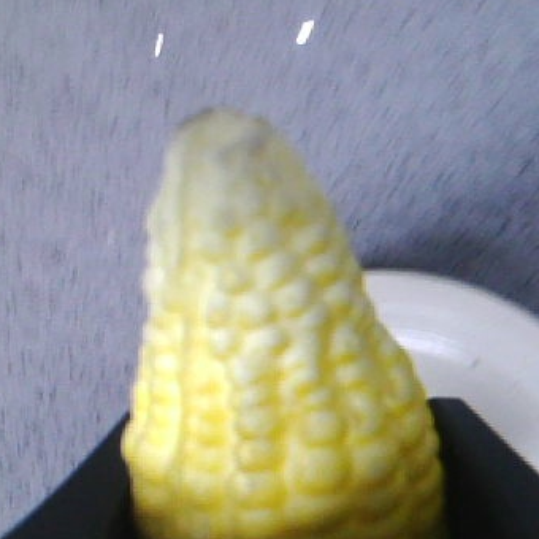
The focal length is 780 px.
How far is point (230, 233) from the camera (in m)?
0.09
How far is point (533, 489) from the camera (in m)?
0.09
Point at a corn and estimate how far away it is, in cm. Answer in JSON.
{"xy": [281, 441], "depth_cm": 8.6}
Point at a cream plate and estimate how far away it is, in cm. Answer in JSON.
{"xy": [481, 351], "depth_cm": 29.8}
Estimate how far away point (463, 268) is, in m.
0.32
